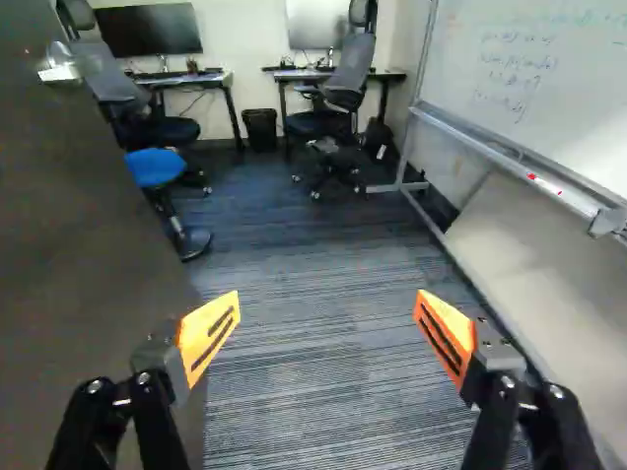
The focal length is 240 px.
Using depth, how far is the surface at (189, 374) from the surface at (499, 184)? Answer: 5 ft
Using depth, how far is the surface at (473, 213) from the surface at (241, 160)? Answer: 7 ft
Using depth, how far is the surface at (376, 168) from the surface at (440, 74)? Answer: 4 ft
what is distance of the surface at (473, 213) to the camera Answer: 4 ft
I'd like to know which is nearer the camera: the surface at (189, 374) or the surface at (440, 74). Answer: the surface at (189, 374)
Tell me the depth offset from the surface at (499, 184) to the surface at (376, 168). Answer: 4 ft
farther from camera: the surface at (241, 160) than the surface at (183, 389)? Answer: yes
